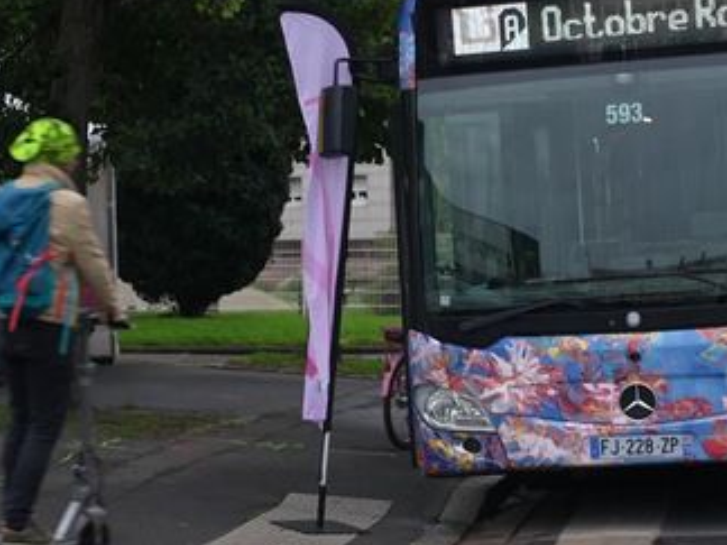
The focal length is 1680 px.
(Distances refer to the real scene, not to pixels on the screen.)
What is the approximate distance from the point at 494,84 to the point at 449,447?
1.99 meters

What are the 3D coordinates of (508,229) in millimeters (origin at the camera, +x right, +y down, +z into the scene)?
(773, -229, 9000)

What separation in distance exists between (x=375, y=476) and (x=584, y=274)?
2972 mm

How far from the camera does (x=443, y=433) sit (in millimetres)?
9021

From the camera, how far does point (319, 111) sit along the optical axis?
30.1 ft

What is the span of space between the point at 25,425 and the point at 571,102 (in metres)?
3.58

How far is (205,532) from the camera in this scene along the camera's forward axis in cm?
878

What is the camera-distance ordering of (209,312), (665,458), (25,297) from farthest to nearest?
(209,312), (665,458), (25,297)

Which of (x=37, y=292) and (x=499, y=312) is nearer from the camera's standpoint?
(x=37, y=292)

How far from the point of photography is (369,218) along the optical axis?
58.7 metres

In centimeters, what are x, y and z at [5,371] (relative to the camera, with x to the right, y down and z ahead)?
(-154, 43, 719)

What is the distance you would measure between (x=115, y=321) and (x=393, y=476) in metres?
4.37

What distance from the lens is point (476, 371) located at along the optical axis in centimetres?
893

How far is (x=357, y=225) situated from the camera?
58.7 metres

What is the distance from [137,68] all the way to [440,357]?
5100mm

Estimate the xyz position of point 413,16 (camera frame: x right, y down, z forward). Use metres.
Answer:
(0.28, -1.44, 9.38)

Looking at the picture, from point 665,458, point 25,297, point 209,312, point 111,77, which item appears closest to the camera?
point 25,297

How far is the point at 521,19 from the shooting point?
30.4 ft

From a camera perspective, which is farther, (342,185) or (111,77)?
(111,77)

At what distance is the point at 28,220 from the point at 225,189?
17788 mm

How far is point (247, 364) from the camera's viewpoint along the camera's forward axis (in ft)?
62.9

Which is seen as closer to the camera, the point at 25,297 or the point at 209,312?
the point at 25,297

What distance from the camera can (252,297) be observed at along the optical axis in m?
36.9
